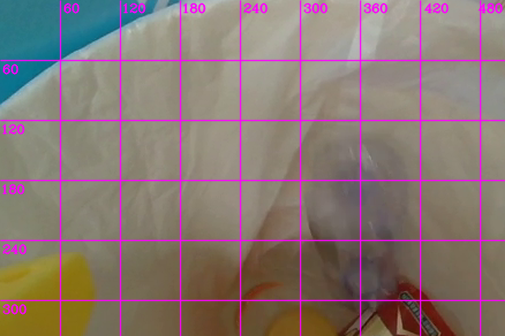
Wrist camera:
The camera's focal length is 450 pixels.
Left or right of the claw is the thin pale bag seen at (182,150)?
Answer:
left
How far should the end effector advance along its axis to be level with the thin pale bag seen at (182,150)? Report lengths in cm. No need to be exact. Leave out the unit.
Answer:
12
